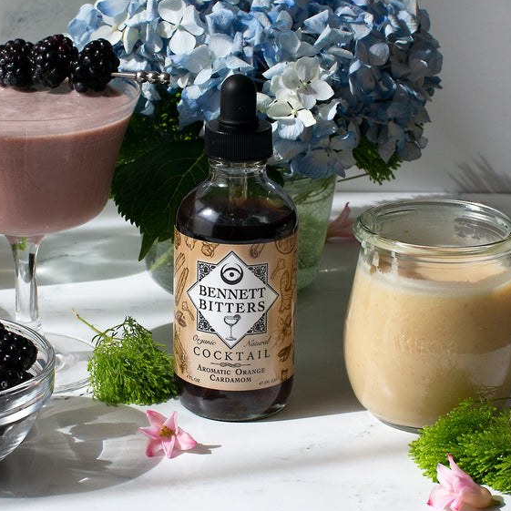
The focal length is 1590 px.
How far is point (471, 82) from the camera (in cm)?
87.2
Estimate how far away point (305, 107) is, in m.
0.665
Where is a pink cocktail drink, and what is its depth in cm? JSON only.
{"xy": [24, 171], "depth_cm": 64.6}
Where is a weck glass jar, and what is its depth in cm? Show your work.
Location: (433, 308)
Opposite edges: (412, 428), (453, 201)
Apparent span = √((453 - 412)² + (428 - 201)²) = 231 px
Real span ≈ 8.9 cm
Depth = focal length × real span / apparent span = 1590 × 8.9 / 231 = 61.3 cm
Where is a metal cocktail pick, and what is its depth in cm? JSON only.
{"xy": [136, 76], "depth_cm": 67.4}
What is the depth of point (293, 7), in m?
0.683
